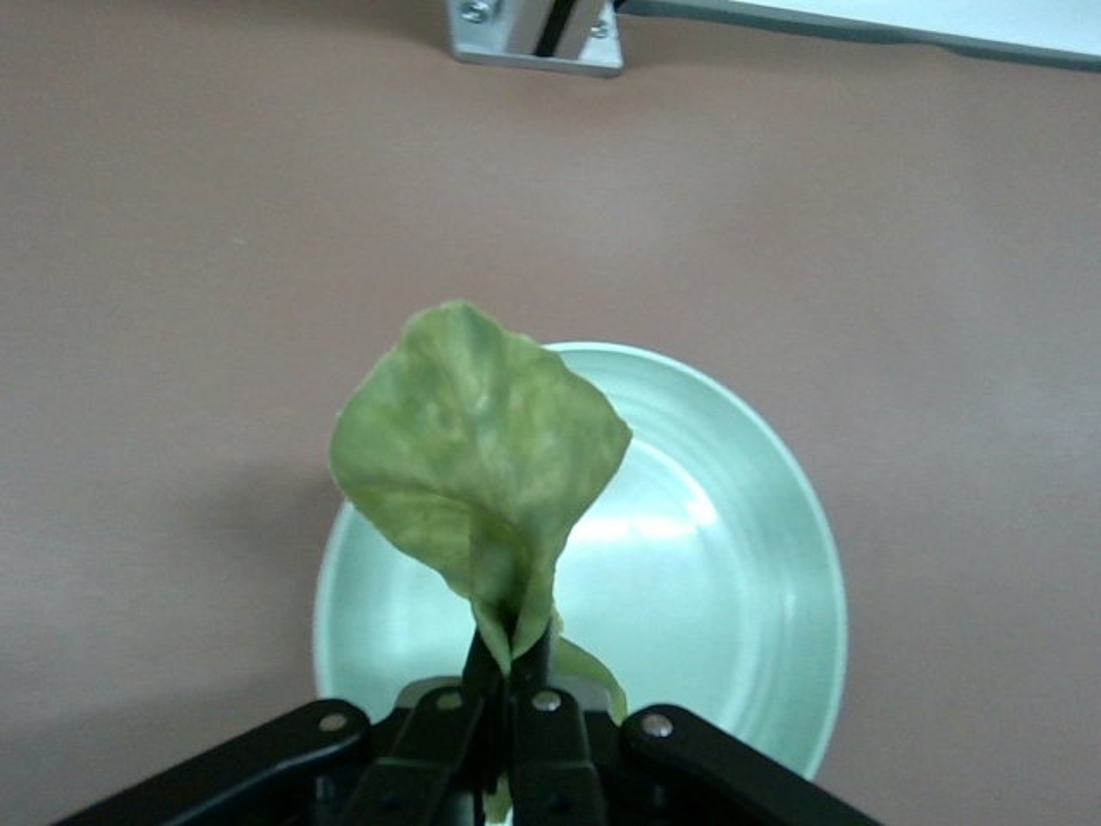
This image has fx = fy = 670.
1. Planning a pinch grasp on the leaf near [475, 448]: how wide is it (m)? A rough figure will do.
0.06 metres
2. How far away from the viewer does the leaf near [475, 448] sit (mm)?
152 millimetres
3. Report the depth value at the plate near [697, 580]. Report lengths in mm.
271 millimetres
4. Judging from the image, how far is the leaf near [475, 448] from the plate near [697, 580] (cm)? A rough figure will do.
15 centimetres
